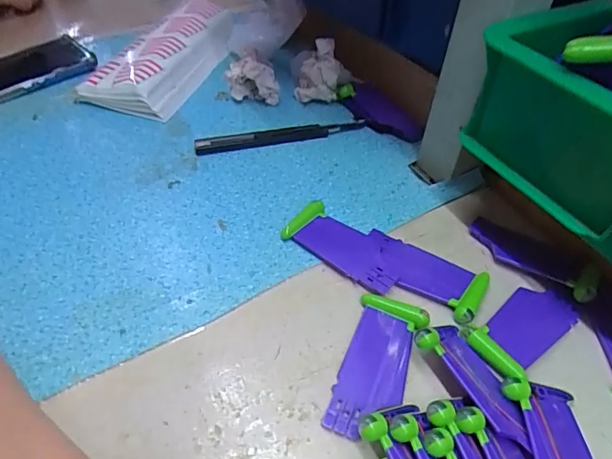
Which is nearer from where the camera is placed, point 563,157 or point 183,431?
point 183,431

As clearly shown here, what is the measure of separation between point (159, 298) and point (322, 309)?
0.108 m

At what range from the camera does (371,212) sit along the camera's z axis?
354 mm

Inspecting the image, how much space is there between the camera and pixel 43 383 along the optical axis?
0.835 ft

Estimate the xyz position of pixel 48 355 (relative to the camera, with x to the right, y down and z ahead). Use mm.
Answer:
(-154, 75, 265)

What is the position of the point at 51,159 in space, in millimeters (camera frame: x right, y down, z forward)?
(-222, -61, 386)

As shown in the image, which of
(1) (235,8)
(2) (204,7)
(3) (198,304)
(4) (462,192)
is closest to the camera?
(3) (198,304)

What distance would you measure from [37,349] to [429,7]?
399 mm

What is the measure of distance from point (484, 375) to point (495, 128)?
0.158 metres

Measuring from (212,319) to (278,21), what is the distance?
340 millimetres

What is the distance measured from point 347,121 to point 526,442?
30.5cm

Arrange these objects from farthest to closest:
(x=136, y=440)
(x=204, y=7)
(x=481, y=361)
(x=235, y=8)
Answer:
(x=235, y=8) > (x=204, y=7) > (x=481, y=361) > (x=136, y=440)

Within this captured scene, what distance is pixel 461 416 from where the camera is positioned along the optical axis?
0.225m

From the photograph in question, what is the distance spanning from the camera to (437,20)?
406 millimetres

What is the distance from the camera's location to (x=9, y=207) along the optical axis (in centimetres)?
34.4

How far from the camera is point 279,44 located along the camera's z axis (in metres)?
0.484

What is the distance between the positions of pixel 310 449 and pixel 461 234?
194mm

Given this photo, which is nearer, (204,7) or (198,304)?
(198,304)

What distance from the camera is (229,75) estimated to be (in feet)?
1.433

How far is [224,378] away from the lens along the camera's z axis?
260mm

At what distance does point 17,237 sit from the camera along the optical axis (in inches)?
12.83

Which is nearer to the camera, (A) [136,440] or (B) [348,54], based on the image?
(A) [136,440]

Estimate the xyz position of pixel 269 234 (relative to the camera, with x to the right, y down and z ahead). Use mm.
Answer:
(-27, 4, 335)
